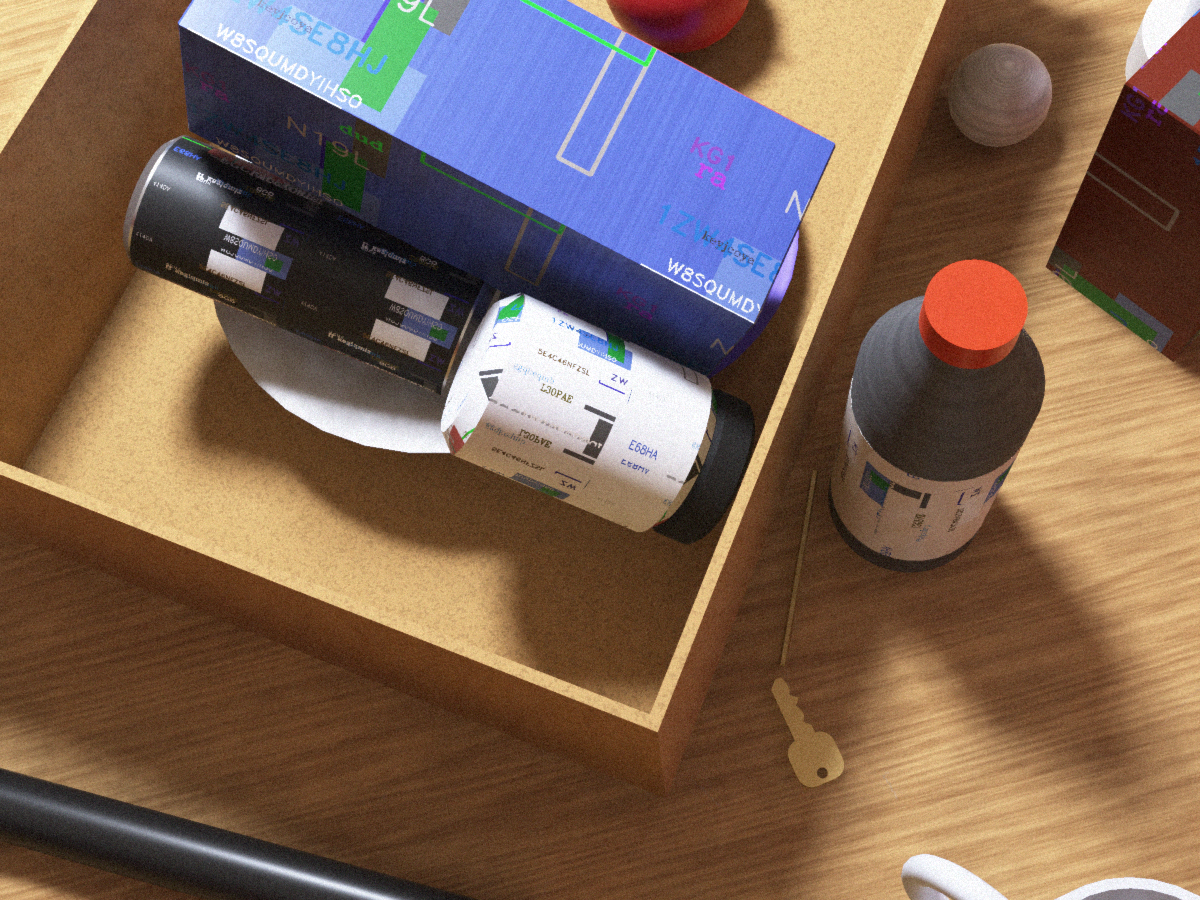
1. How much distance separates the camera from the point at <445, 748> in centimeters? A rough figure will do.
57 cm
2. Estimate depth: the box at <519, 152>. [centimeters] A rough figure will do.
49 cm
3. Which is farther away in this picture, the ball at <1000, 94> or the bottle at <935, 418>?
the ball
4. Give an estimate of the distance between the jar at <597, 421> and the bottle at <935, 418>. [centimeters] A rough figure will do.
11 cm
